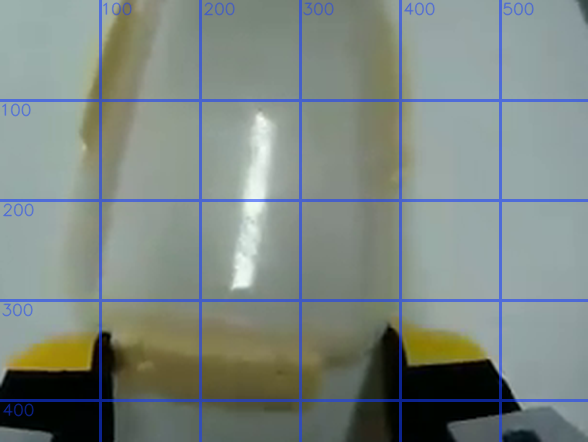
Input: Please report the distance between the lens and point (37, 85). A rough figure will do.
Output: Around 141 millimeters.
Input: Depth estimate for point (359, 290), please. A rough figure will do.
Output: Depth: 137 millimeters.
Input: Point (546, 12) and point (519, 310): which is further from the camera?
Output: I think point (546, 12).
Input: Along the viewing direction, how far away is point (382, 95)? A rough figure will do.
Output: About 156 millimeters.
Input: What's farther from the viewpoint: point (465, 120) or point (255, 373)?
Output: It would be point (465, 120).
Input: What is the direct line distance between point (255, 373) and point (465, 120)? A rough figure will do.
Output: The distance is about 126 millimeters.
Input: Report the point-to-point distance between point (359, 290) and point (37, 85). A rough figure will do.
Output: That's roughly 152 millimeters.
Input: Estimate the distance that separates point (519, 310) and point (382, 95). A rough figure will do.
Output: Around 102 millimeters, point to point.
